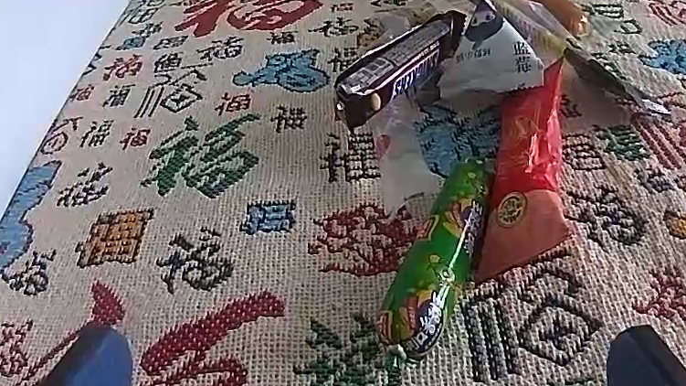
Point to the red packet.
Answer: (528, 179)
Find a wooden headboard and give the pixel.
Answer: not in this picture
Am I right that the green tube is wider than 0.46 inches?
Answer: yep
